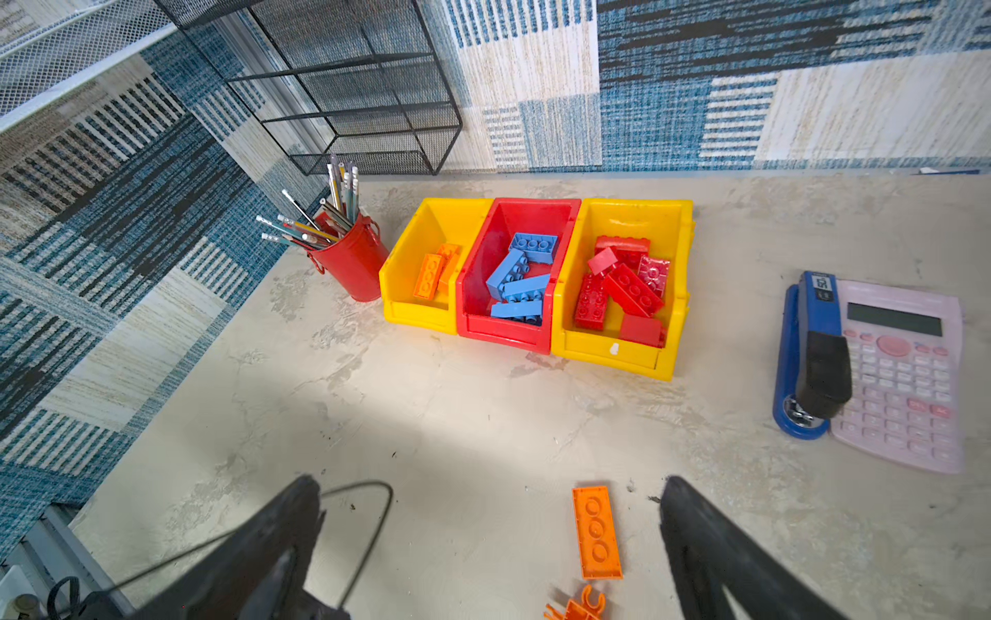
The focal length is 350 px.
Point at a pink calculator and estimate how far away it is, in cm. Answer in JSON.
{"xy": [903, 328], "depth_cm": 30.9}
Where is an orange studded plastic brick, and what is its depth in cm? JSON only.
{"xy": [593, 511], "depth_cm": 31.2}
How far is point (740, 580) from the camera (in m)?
0.066
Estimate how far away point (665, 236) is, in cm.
41.3
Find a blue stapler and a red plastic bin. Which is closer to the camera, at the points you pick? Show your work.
Blue stapler: at (813, 388), depth ≈ 26.9 cm
Red plastic bin: at (531, 216), depth ≈ 47.1 cm
Comparison: 26.9 < 47.1
Closer: blue stapler
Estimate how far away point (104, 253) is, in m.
0.544
